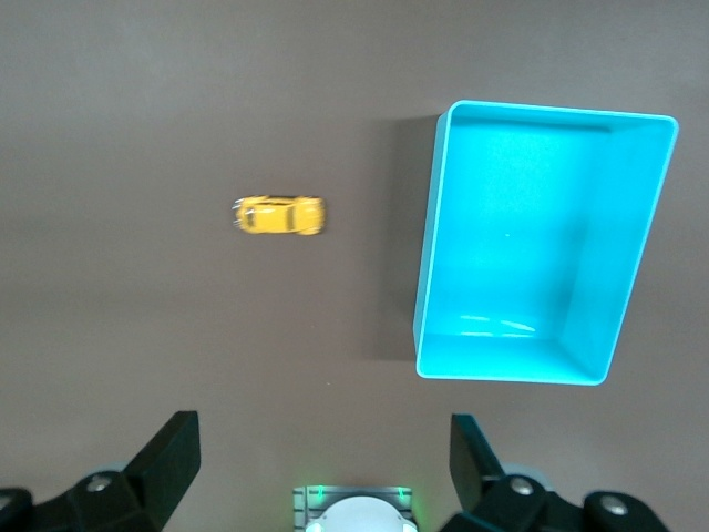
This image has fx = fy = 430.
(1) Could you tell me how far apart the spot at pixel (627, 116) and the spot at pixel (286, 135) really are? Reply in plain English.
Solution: A straight line from the spot at pixel (627, 116) to the spot at pixel (286, 135) would be 38.0 cm long.
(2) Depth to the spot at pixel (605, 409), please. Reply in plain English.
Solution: The estimated depth of the spot at pixel (605, 409) from the camera is 66.1 cm.
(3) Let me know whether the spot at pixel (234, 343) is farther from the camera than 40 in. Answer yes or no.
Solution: No.
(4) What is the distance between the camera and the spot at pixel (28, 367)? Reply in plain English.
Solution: Seen from the camera, the spot at pixel (28, 367) lies at a depth of 62.4 cm.
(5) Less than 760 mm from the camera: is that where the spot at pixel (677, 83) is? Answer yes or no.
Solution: Yes.
